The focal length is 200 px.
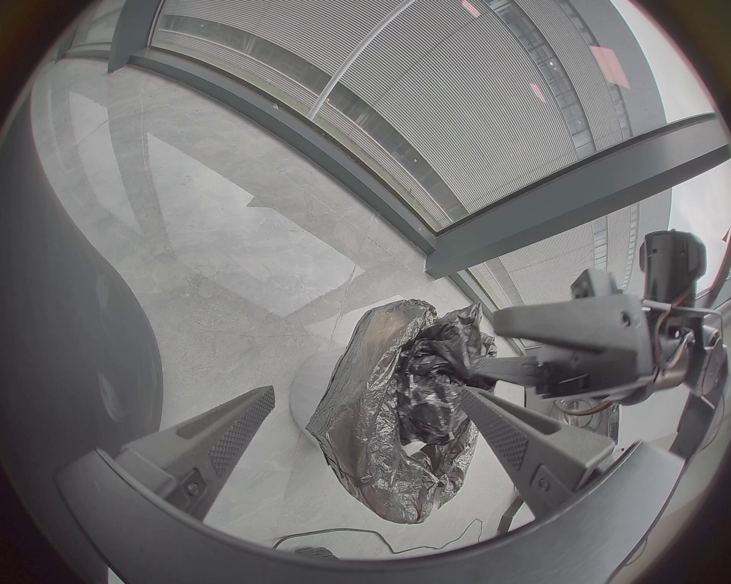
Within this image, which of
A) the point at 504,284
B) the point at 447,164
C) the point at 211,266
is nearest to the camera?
the point at 211,266

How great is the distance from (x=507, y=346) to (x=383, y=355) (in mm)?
1353

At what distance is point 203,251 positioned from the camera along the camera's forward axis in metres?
0.260

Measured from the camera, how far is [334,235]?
0.440 m

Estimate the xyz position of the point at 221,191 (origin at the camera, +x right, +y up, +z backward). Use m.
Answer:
(-0.270, 0.191, -0.292)

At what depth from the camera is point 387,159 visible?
0.521 meters

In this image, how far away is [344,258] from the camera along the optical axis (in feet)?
1.458

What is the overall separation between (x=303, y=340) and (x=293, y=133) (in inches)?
19.63

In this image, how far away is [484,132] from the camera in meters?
0.363

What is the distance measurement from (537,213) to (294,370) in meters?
0.665

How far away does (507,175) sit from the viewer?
1.436ft

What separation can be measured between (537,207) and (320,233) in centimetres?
55.6

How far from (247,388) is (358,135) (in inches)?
25.79

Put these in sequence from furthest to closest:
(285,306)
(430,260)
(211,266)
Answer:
(430,260) > (285,306) > (211,266)

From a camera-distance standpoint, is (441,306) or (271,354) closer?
(271,354)

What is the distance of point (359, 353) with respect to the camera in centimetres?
17.2

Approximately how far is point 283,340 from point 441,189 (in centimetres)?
61.6

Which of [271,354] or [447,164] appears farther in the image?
[447,164]

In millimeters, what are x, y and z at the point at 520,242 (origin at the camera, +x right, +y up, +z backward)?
(427, 140, -447)

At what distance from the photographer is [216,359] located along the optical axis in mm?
245

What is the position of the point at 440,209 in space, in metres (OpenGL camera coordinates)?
(0.262, 0.296, -0.632)

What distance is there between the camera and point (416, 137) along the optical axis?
17.09 inches
